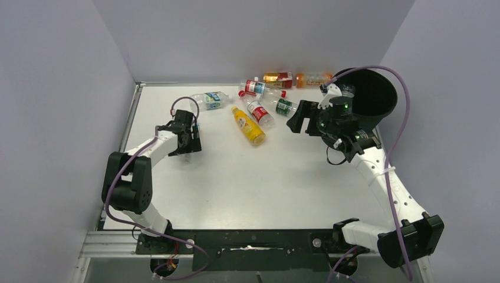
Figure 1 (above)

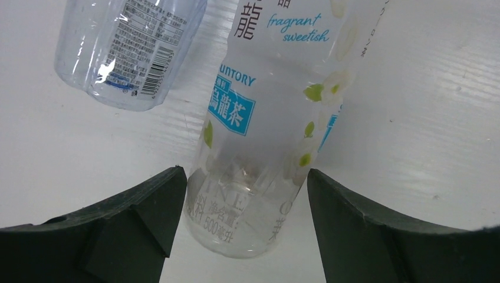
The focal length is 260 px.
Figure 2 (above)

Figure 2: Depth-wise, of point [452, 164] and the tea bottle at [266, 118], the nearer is the tea bottle at [266, 118].
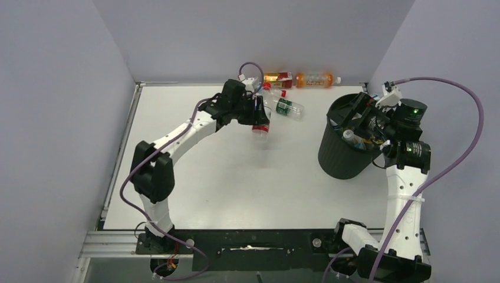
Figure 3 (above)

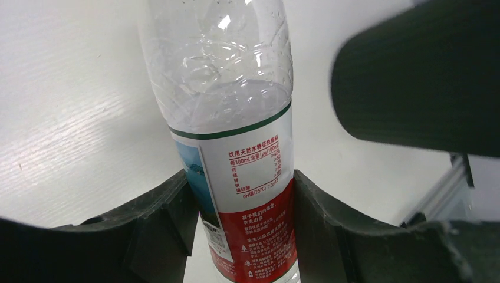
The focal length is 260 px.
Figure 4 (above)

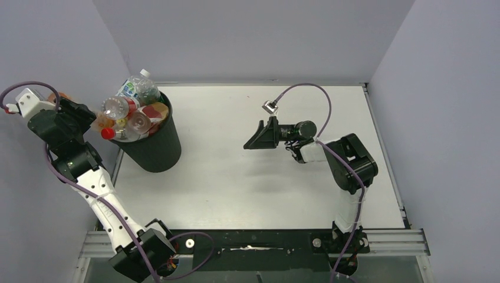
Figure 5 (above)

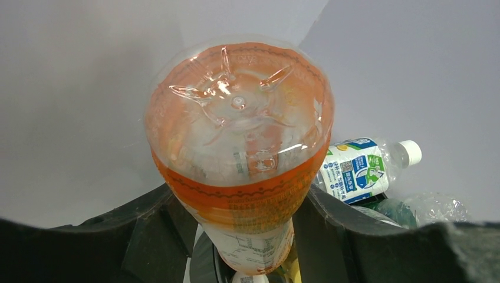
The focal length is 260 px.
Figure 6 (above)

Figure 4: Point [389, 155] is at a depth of 489 mm.
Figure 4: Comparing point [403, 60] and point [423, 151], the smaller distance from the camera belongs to point [403, 60].
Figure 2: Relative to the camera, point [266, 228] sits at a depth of 126 mm.
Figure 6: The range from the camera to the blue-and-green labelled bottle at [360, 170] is 253 mm.
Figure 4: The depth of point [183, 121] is 90 mm.
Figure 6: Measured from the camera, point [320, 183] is 244 mm away.
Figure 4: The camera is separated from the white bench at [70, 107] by 250 mm.
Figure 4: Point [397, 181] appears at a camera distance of 504 mm.
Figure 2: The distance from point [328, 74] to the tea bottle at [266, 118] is 29 mm.
